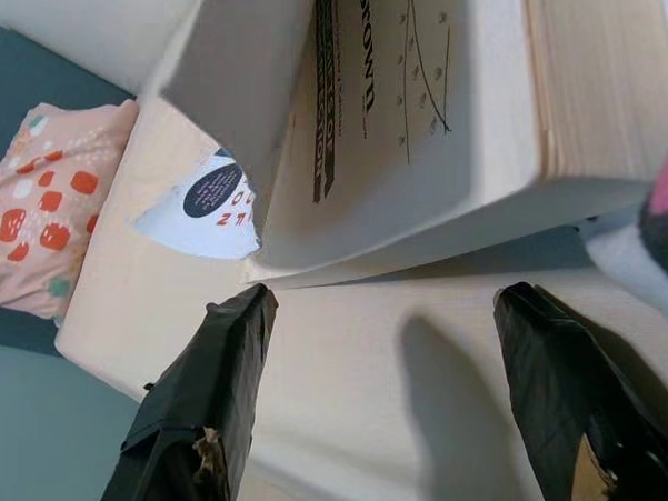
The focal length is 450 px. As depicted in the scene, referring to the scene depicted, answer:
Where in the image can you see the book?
(430, 120)

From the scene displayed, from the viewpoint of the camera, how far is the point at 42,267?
1.11m

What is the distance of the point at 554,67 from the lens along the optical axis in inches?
2.70

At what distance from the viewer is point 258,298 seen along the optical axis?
0.329 ft

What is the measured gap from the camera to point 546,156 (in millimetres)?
67

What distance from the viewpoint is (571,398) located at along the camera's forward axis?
0.224ft

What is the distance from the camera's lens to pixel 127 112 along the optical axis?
45.96 inches

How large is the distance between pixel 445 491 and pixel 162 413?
8.4 cm

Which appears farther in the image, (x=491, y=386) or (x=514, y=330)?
(x=491, y=386)

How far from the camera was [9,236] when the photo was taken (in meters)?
1.12

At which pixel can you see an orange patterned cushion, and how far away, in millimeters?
[42, 199], 1125 millimeters

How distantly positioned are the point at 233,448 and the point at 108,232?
984 mm

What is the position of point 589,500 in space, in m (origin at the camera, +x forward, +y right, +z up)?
(0.064, 0.037, -0.036)

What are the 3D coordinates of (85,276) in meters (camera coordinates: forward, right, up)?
(1.064, -0.582, -0.059)

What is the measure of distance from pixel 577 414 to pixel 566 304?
0.05 metres

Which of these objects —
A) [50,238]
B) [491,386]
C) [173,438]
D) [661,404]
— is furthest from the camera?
[50,238]

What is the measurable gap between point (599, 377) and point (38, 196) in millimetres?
1320

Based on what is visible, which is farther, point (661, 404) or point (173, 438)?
point (661, 404)

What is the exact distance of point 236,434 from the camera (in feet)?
0.24
